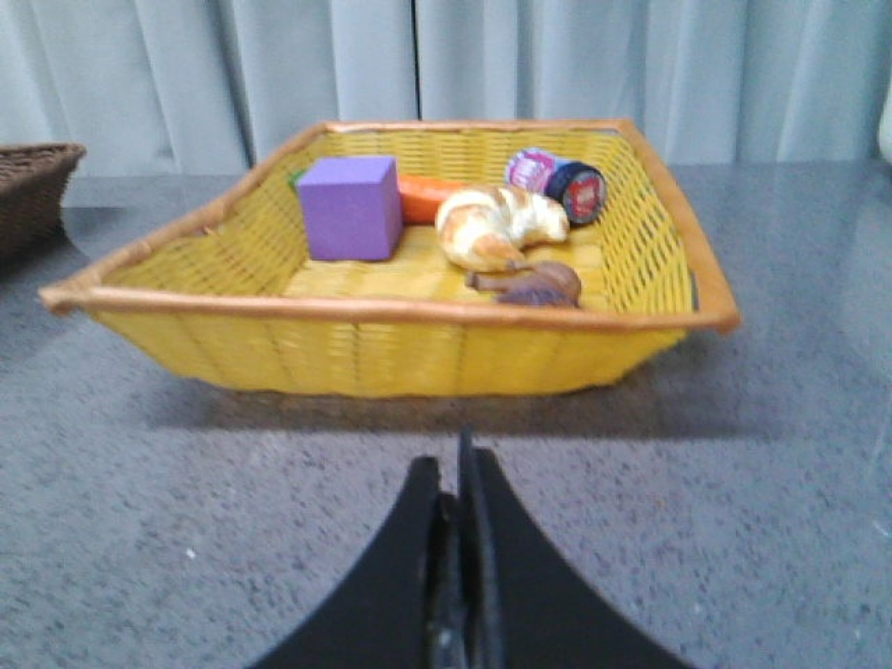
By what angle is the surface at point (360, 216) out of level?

approx. 86 deg

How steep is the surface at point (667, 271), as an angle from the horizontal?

approx. 61 deg

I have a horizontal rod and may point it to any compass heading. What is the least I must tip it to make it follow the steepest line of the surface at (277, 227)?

approx. 51 deg

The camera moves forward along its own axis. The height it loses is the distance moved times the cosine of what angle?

approx. 62 deg

